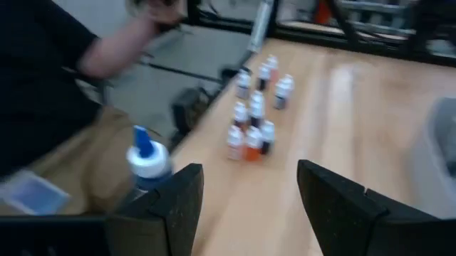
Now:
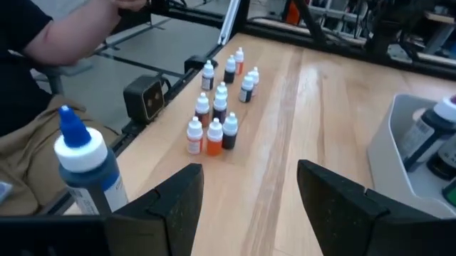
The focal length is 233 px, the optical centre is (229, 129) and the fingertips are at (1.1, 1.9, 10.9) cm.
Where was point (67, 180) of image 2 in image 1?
[139, 185]
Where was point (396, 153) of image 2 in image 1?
[436, 157]
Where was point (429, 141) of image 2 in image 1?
out of view
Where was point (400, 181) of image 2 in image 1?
[441, 186]
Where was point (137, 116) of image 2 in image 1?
[182, 126]
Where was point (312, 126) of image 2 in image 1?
[347, 130]
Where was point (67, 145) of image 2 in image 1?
[139, 156]
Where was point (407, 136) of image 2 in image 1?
[448, 138]
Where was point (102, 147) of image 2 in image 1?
[165, 158]
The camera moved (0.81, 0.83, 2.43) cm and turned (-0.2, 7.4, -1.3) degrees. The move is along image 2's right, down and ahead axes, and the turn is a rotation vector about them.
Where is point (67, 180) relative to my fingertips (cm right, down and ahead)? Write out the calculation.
In image 1: (139, 185)
Lens distortion: small
Without the rotation = (139, 185) rotated by (0.2, -7.4, 1.3) degrees = (101, 185)
Parallax in x = 101 - 67 = 34 px
Pixels from centre = 101 - 229 = -128 px
Depth = (focal length * move right - pixels from centre * move ahead) / parallax = (233 * 0.81 - (-128) * 2.43) / 34 = (188.73 - (-311.04)) / 34 = 499.77 / 34 = 14.7 cm
Right of the camera = (x - centre x) * depth / focal length = (67 - 229) * 14.7 / 233 = -10.2 cm
Down from the camera = (y - centre y) * depth / focal length = (180 - 129) * 14.7 / 233 = 3.2 cm
Offset = (right, down, depth) - fingertips = (-10.2, 3.2, 14.7) - (1.1, 1.9, 10.9) = (-11.3, 1.3, 3.8) cm
Would the fingertips close on that exact spot? no
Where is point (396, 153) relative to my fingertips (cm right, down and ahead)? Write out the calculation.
In image 1: (436, 157)
Lens distortion: small
Without the rotation = (436, 157) rotated by (0.2, -7.4, 1.3) degrees = (387, 157)
Parallax in x = 387 - 396 = -9 px, too small to triangulate
Estimated depth ≈ 22.8 cm
Right of the camera ≈ 16.6 cm
Down from the camera ≈ 2.3 cm
Offset = (right, down, depth) - fingertips = (16.6, 2.3, 22.8) - (1.1, 1.9, 10.9) = (15.5, 0.4, 11.9) cm
Would the fingertips close on that exact spot? no
